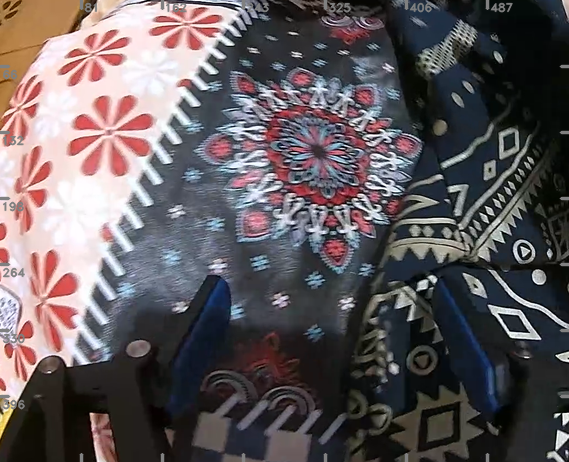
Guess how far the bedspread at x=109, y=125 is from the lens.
Roughly 13.1 centimeters
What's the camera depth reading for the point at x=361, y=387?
Roughly 11.0 centimeters
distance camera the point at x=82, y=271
Roughly 11.3 centimeters
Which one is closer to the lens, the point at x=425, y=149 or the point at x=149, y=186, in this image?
The point at x=149, y=186
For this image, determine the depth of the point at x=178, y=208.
Roughly 13.1 centimeters
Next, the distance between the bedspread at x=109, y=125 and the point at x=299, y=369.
Roughly 12.7 centimeters
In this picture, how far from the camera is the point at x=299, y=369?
Roughly 12.1 centimeters
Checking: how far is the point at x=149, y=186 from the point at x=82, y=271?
Roughly 4.4 centimeters
